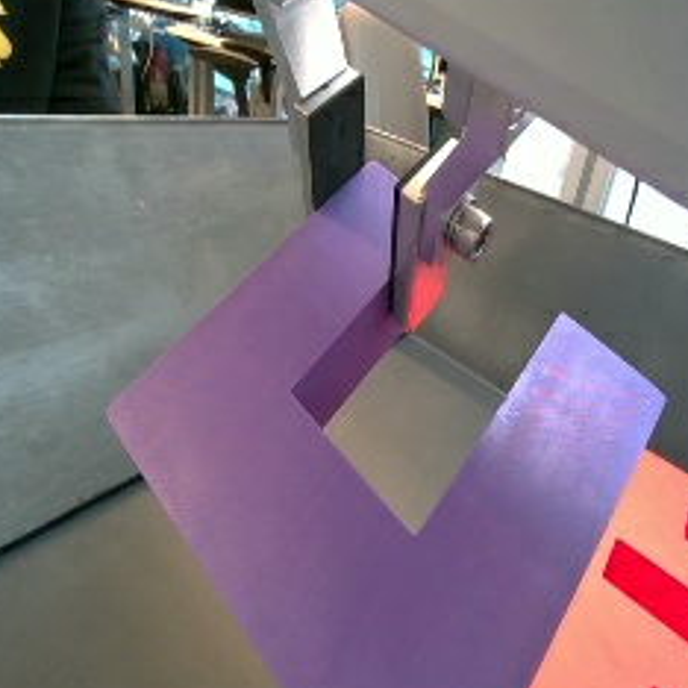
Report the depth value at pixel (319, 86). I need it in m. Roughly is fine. About 0.13 m
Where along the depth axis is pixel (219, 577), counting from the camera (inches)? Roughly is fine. About 4 in
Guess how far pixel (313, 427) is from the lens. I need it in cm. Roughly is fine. About 11 cm
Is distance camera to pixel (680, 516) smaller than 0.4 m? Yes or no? Yes
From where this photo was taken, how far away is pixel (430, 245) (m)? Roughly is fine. About 0.12 m
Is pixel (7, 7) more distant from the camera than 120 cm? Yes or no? No
